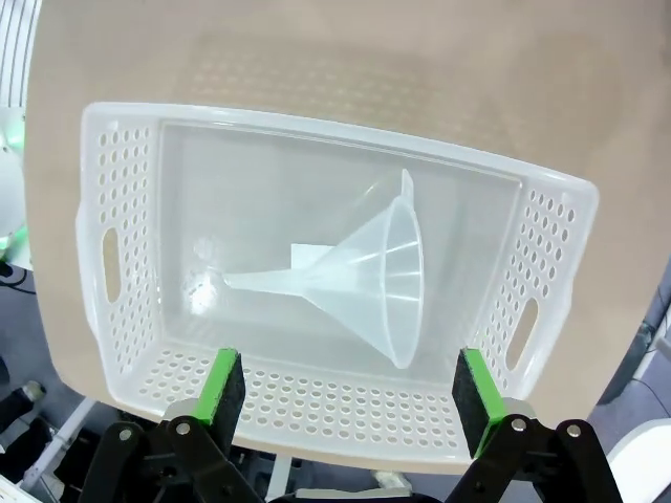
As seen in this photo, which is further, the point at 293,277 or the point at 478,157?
the point at 293,277

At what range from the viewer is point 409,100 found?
0.749ft

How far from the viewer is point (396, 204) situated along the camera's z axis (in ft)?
0.83

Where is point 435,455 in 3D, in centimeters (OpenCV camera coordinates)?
(7.1, 14.5, 24.4)

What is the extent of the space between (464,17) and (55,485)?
2.35 m

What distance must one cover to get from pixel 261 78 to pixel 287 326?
0.18 metres

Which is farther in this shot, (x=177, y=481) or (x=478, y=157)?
(x=478, y=157)

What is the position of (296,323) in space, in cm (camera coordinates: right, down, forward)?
(-3.2, 5.2, 29.0)

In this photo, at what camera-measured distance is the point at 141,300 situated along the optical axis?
26.5 centimetres

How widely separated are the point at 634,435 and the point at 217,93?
1.952 ft

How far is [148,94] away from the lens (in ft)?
0.76

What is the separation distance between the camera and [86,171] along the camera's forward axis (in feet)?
0.59

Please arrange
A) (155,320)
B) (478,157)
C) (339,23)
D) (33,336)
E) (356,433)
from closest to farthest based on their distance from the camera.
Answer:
(478,157) < (339,23) < (356,433) < (155,320) < (33,336)

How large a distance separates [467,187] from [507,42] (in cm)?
10.6

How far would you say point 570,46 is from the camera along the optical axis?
0.20 meters

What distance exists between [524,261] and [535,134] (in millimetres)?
88

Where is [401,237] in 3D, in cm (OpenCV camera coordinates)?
(4.3, -1.3, 26.1)

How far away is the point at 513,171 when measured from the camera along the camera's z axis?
6.77 inches

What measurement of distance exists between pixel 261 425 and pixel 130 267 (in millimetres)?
147

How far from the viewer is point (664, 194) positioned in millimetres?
233

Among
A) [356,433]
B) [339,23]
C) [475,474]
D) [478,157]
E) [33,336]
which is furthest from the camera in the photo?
[33,336]

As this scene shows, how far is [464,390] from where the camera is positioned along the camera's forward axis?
121 mm
